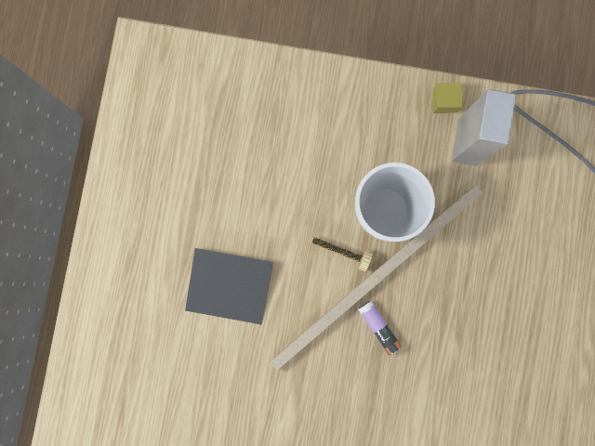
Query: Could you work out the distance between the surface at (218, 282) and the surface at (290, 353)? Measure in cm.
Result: 9.2cm.
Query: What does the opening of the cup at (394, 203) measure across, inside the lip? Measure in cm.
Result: 5.9cm.
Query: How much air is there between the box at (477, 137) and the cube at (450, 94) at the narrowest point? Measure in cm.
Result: 0.6cm.
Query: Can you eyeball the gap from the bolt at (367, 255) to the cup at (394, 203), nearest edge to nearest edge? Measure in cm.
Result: 1.5cm.
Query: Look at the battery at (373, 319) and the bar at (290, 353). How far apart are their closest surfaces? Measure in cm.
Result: 0.6cm.
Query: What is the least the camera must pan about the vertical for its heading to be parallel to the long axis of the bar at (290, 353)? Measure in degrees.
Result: 51°.
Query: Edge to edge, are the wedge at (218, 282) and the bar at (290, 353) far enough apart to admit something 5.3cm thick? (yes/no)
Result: No.
